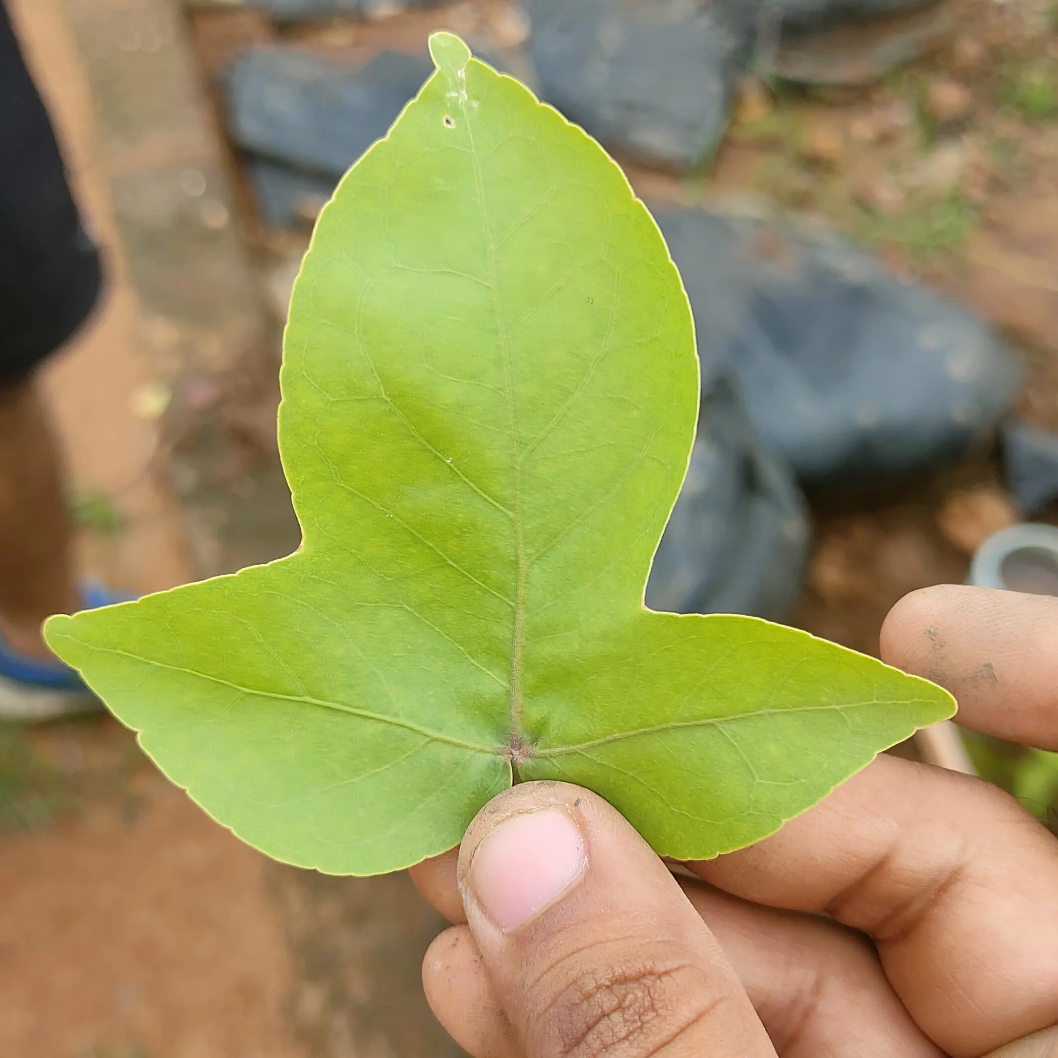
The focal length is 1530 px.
[request] Tell me how far into the scene the green leaf at x=484, y=535 sits, measured from the camera. (in centimeters) No need to be exact. Format: JSON
[reply] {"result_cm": 18}
[request] Find the true width of the green leaf at x=484, y=535. (in centimeters) No need to be exact. Format: JSON
[reply] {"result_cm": 10}
